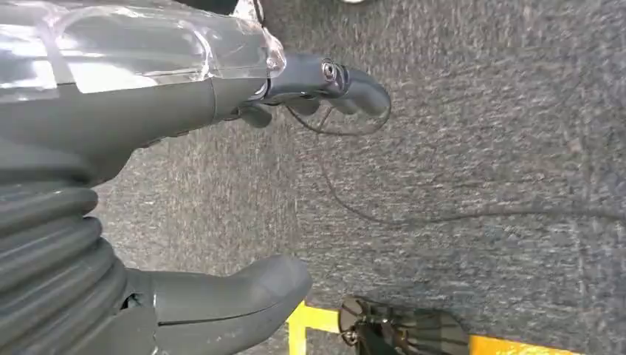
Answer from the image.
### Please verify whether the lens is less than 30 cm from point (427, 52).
No

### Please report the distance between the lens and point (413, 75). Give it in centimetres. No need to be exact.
46 cm

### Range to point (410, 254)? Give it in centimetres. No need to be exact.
47 cm

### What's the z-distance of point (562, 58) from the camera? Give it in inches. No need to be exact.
14 in

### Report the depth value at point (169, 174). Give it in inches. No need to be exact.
31 in

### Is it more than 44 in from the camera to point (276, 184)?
No

